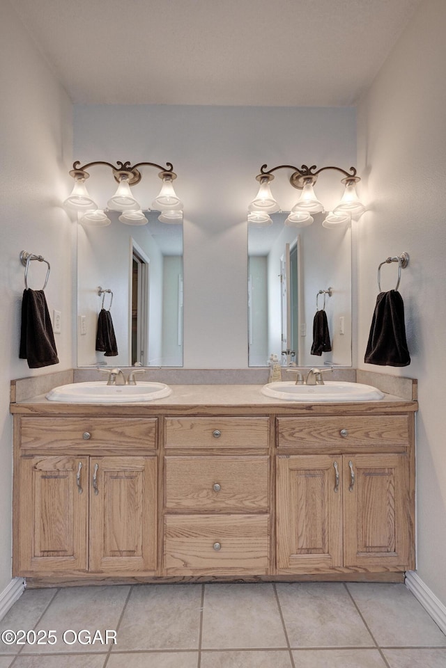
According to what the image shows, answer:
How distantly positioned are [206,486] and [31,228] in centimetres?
140

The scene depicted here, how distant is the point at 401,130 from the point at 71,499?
220 centimetres

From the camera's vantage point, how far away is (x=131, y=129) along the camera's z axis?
2225 millimetres

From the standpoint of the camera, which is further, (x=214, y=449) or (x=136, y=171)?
(x=136, y=171)

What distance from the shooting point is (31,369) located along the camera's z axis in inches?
71.1

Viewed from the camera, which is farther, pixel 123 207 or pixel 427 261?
pixel 123 207

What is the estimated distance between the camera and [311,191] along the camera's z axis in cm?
214

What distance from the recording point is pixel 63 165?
6.97 feet

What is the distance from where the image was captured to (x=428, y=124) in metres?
1.58

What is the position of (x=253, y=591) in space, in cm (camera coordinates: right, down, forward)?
(13, 110, 166)

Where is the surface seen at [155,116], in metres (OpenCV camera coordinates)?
(-0.39, -1.25, 2.23)

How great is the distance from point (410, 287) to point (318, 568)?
1.28 metres

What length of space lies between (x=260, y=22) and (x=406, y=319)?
1.46 meters

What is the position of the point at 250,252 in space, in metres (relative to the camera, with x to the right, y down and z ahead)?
(0.16, -0.47, 2.24)

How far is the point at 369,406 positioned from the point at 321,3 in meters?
1.70

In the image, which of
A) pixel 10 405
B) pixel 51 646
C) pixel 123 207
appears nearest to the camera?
pixel 51 646

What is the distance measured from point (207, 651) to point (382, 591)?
81 cm

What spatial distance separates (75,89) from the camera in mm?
2125

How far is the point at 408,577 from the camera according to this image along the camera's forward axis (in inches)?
67.2

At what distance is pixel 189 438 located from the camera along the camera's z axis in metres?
1.65

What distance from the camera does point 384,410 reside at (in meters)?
1.68

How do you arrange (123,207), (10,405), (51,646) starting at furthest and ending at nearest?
(123,207) > (10,405) > (51,646)
